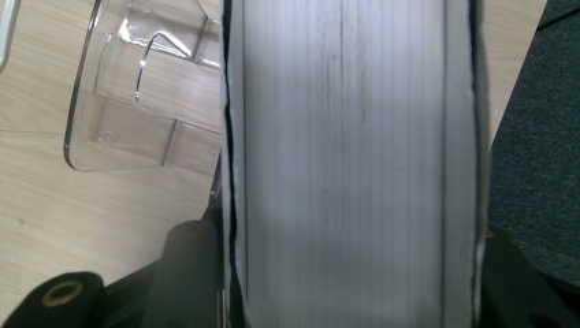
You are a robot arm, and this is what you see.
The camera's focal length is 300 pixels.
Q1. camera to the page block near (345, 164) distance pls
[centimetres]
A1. 6.1 cm

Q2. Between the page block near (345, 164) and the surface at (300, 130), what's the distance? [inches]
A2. 0.5 in

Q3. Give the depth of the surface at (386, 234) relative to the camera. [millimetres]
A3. 61 mm

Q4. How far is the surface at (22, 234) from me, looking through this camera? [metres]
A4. 0.288 m

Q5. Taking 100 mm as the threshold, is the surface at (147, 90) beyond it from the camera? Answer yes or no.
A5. yes

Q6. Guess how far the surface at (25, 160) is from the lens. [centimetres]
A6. 28.4 cm

